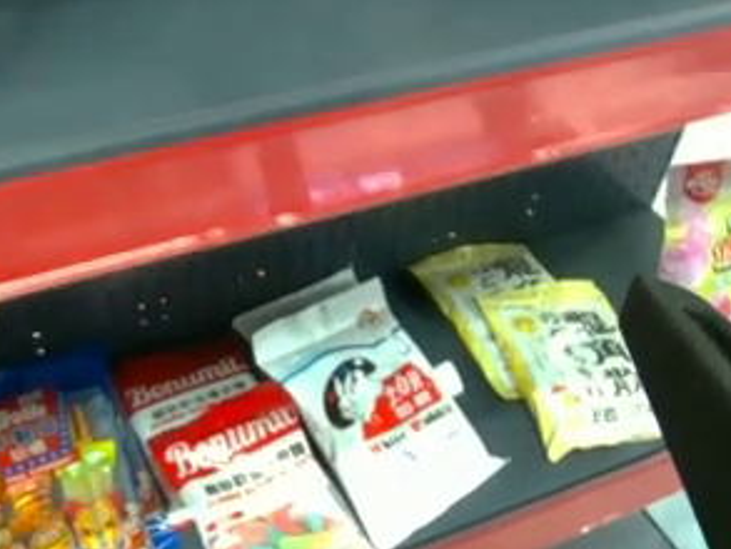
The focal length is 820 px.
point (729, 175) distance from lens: 0.741 m
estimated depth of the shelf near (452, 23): 0.381 m
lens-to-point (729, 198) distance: 0.742 m
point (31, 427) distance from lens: 0.639 m
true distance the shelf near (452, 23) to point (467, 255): 0.517 m
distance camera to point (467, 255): 0.885 m
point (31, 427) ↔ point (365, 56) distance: 0.455 m
